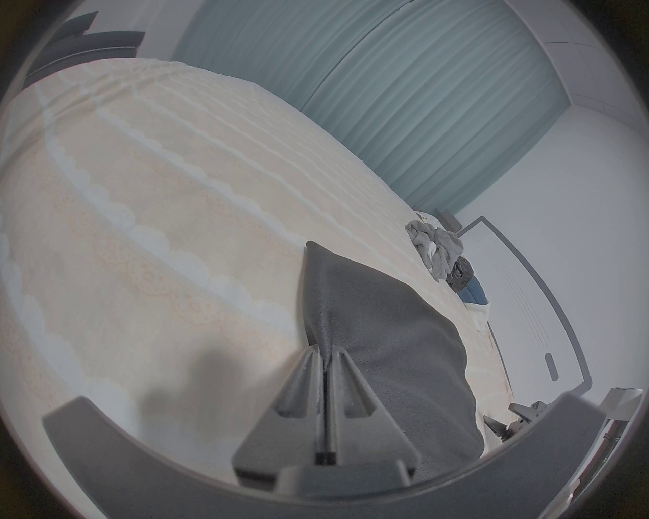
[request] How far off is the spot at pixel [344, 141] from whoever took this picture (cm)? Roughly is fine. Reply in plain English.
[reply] From the viewpoint of this photo, the spot at pixel [344, 141] is 128 centimetres away.
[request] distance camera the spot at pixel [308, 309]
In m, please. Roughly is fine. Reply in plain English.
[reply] In this image, the depth of the spot at pixel [308, 309] is roughly 0.11 metres.
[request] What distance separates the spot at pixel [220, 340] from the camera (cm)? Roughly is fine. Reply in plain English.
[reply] The range from the camera to the spot at pixel [220, 340] is 7 centimetres.
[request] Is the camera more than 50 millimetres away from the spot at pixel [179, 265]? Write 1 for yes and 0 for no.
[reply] 1
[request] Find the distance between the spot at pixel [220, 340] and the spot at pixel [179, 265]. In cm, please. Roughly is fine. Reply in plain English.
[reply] Going straight from the spot at pixel [220, 340] to the spot at pixel [179, 265] covers 5 centimetres.
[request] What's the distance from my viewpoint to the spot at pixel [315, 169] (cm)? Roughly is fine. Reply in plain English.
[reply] The camera sees the spot at pixel [315, 169] at a depth of 31 centimetres.
